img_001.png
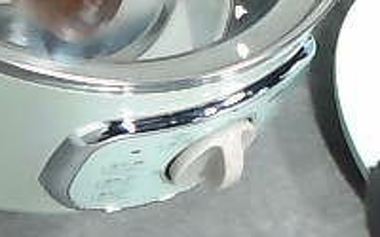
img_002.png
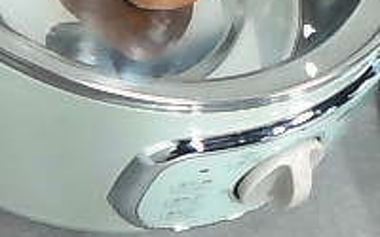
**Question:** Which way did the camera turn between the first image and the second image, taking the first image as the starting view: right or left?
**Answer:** Left

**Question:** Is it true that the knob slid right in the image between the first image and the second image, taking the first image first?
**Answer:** Yes

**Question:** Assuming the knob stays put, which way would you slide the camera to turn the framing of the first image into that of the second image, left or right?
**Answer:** Left

